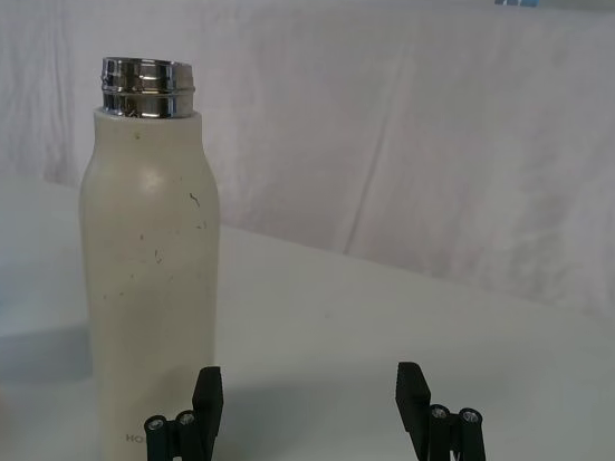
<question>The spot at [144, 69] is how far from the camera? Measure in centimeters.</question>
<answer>18.0 centimeters</answer>
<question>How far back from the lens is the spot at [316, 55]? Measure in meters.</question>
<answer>0.551 meters</answer>
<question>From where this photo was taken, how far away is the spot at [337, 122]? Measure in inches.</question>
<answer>22.2 inches</answer>
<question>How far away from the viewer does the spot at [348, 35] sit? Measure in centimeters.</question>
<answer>53.1 centimeters</answer>
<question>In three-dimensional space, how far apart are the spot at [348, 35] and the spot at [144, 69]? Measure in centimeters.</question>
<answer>40.6 centimeters</answer>
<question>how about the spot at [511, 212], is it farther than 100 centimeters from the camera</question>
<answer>No</answer>
